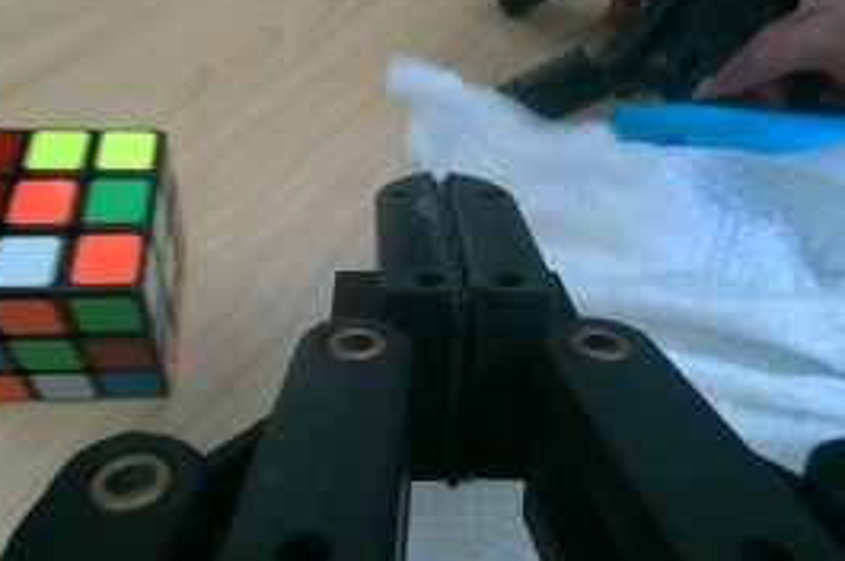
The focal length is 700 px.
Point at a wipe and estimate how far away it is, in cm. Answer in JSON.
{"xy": [770, 259], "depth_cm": 15.5}
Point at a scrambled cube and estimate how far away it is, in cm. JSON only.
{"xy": [36, 294], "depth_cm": 16.1}
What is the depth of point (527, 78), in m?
0.28
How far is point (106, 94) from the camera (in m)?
0.28
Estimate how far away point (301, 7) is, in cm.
33.6
